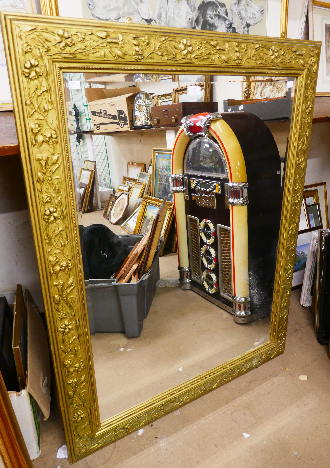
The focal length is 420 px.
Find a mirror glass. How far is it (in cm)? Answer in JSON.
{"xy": [115, 205], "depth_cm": 114.6}
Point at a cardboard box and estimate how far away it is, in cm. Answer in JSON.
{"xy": [34, 383], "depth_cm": 117.8}
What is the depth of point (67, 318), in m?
1.055
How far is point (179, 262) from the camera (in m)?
1.355
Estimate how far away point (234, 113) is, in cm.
119.6
